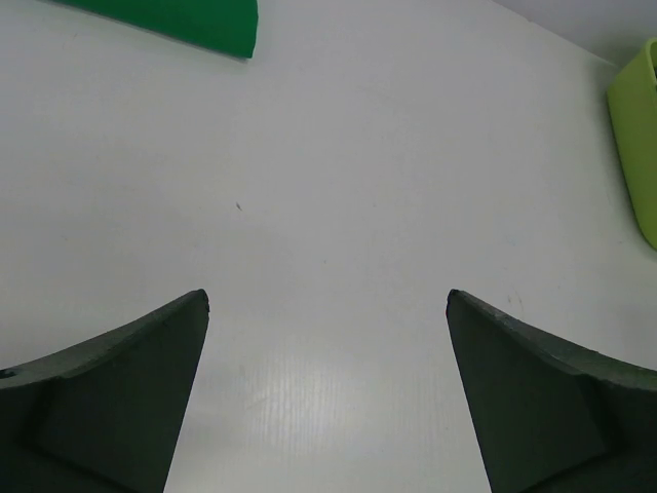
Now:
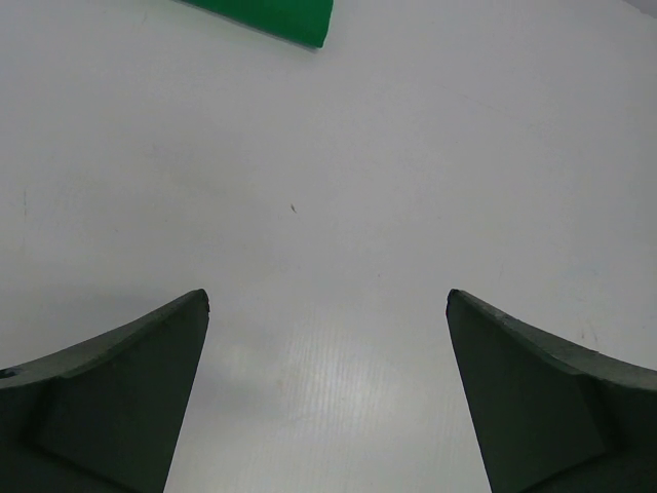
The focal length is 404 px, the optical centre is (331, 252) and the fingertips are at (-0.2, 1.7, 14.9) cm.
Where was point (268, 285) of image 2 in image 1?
[222, 282]
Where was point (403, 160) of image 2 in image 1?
[337, 157]
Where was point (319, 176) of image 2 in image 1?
[261, 175]
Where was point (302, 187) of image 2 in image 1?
[245, 187]
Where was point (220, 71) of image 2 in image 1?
[154, 84]
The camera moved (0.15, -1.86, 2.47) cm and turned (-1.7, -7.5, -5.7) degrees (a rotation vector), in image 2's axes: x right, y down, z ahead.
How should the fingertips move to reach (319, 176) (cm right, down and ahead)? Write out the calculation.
Match in image 1: (261, 175)
Lens distortion: small
With the camera's turn undone = (261, 175) rotated by (1.7, 7.5, 5.7) degrees = (323, 160)
Parallax in y = 160 - 176 = -16 px
Pixels from centre = 160 - 252 = -92 px
Depth = (focal length * move down - pixels from centre * move ahead) / parallax = (404 * (-1.86) - (-92) * 2.47) / (-16) = (-751.44 - (-227.24)) / (-16) = -524.2 / (-16) = 32.8 cm
Right of the camera = (x - centre x) * depth / focal length = (319 - 331) * 32.8 / 404 = -1.0 cm
Down from the camera = (y - centre y) * depth / focal length = (176 - 252) * 32.8 / 404 = -6.2 cm
Offset = (right, down, depth) - fingertips = (-1.0, -6.2, 32.8) - (-0.2, 1.7, 14.9) = (-0.8, -7.9, 17.9) cm
Between the fingers? no
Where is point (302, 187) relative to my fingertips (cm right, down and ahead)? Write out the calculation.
Match in image 1: (245, 187)
Lens distortion: small
With the camera's turn undone = (245, 187) rotated by (1.7, 7.5, 5.7) degrees = (306, 170)
Parallax in y = 170 - 187 = -17 px
Pixels from centre = 170 - 252 = -82 px
Depth = (focal length * move down - pixels from centre * move ahead) / parallax = (404 * (-1.86) - (-82) * 2.47) / (-17) = (-751.44 - (-202.54)) / (-17) = -548.9 / (-17) = 32.3 cm
Right of the camera = (x - centre x) * depth / focal length = (302 - 331) * 32.3 / 404 = -2.3 cm
Down from the camera = (y - centre y) * depth / focal length = (187 - 252) * 32.3 / 404 = -5.2 cm
Offset = (right, down, depth) - fingertips = (-2.3, -5.2, 32.3) - (-0.2, 1.7, 14.9) = (-2.1, -6.9, 17.4) cm
Between the fingers? no
